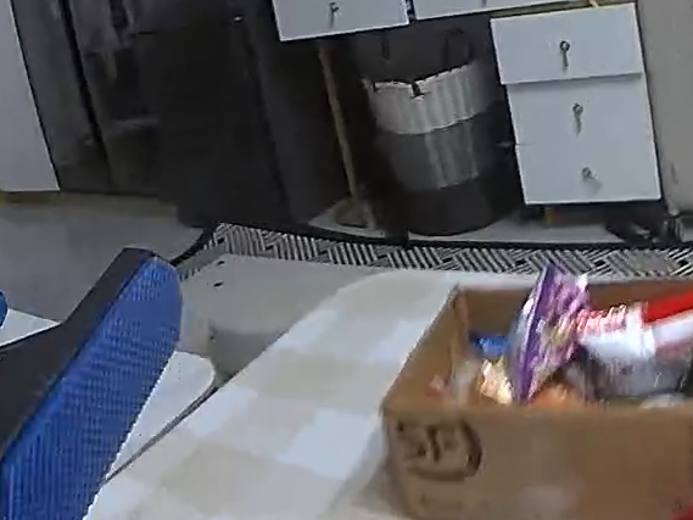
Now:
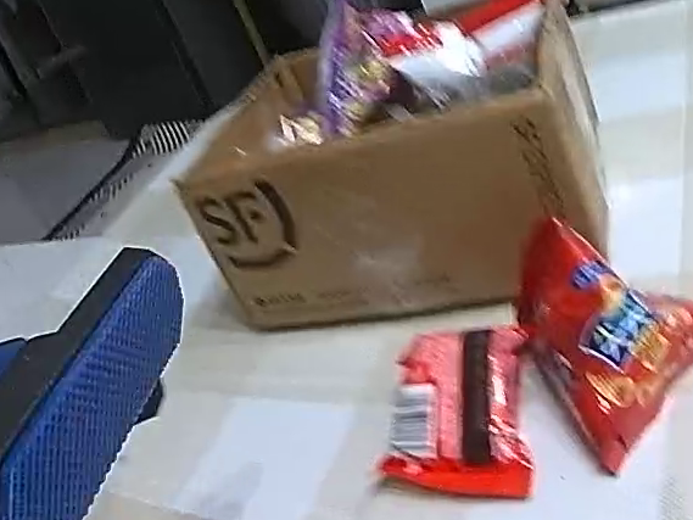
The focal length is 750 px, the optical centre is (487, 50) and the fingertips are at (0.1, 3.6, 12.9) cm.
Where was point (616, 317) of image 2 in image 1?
out of view
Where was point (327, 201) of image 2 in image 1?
[514, 446]
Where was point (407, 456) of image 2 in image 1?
out of view
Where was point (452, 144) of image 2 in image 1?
[636, 430]
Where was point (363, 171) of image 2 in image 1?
[554, 432]
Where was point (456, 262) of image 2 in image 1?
[603, 505]
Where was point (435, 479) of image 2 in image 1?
out of view
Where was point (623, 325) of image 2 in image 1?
out of view
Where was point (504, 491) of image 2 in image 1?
out of view
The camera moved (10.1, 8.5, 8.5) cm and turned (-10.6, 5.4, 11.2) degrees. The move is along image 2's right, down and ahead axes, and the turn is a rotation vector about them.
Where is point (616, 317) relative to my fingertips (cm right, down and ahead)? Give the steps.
Same point in image 1: out of view, so can't triangulate
Estimated depth ≈ 29.5 cm
Right of the camera ≈ 5.4 cm
Down from the camera ≈ 11.1 cm
Offset = (right, down, depth) - fingertips = (5.4, 11.1, 29.5) - (0.1, 3.6, 12.9) = (5.3, 7.5, 16.6) cm
Would the fingertips close on that exact spot? no
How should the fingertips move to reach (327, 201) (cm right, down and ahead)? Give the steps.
Same point in image 1: (514, 446)
Lens distortion: too large to triangulate
Estimated depth ≈ 37.8 cm
Right of the camera ≈ -8.4 cm
Down from the camera ≈ 7.8 cm
Offset = (right, down, depth) - fingertips = (-8.4, 7.8, 37.8) - (0.1, 3.6, 12.9) = (-8.5, 4.2, 24.9) cm
Would the fingertips close on that exact spot? no
